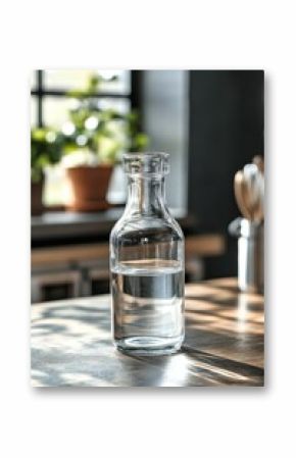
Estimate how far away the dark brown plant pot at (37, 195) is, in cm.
245.4
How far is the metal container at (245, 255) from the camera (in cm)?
168.0
